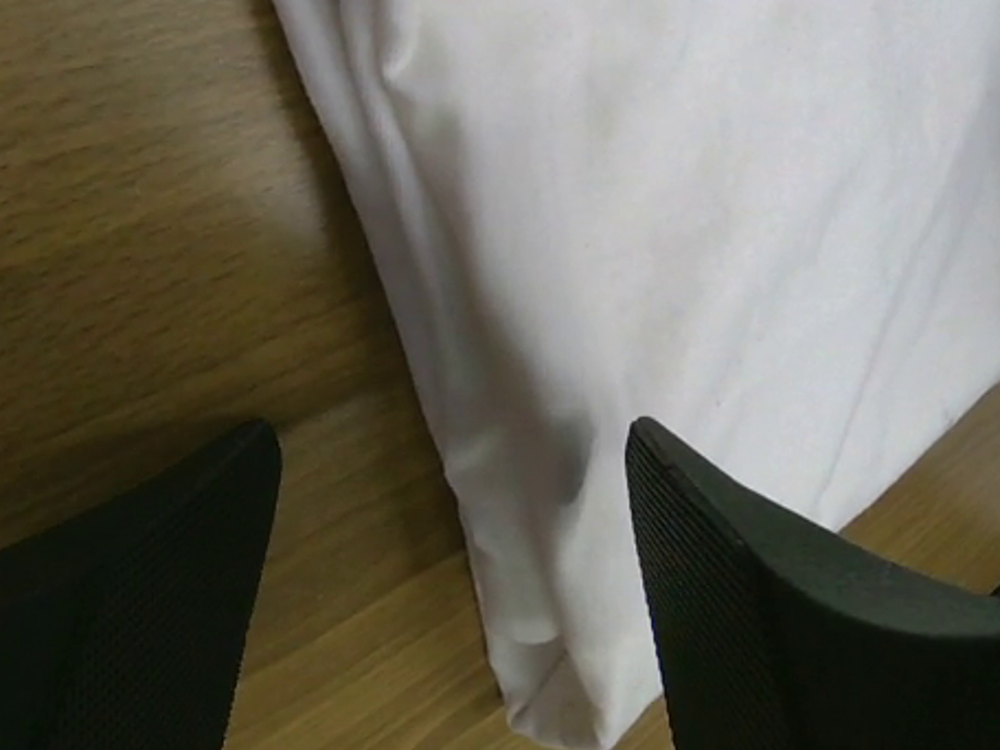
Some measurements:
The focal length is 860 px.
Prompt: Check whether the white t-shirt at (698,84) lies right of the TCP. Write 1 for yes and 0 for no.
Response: 1

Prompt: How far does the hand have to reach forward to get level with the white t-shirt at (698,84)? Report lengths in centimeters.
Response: 4.8 cm.

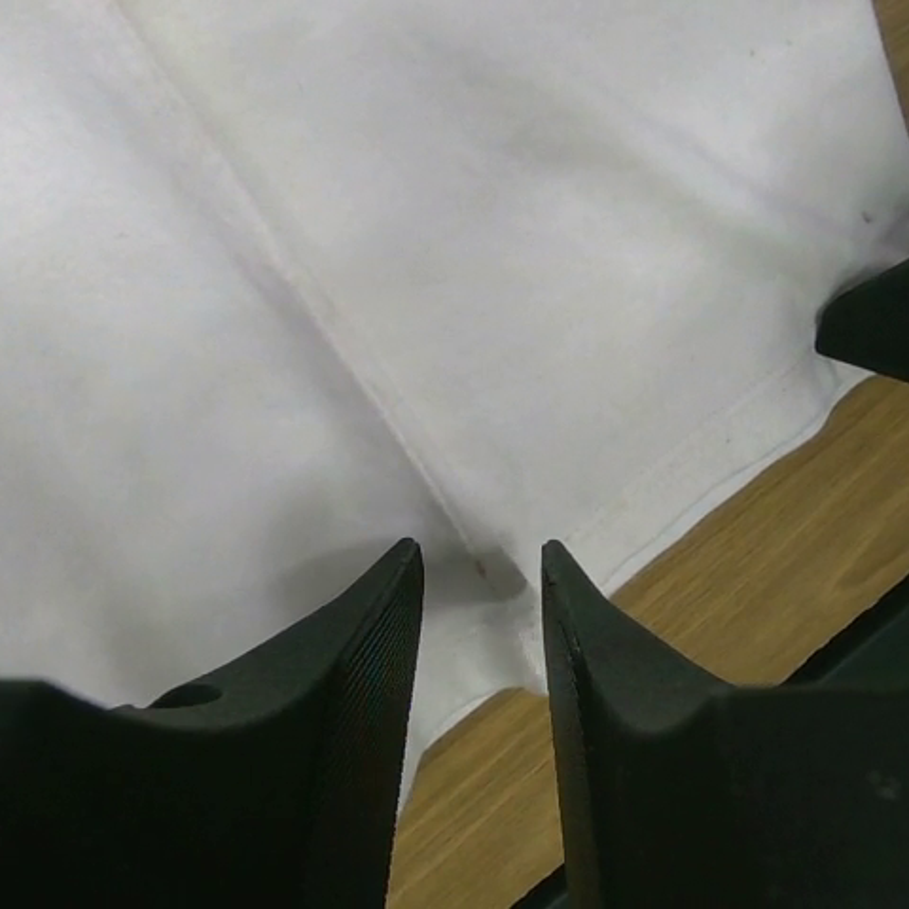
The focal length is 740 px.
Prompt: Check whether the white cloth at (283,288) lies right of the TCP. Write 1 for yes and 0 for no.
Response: 0

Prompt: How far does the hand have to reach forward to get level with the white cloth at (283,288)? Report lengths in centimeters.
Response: 3.1 cm.

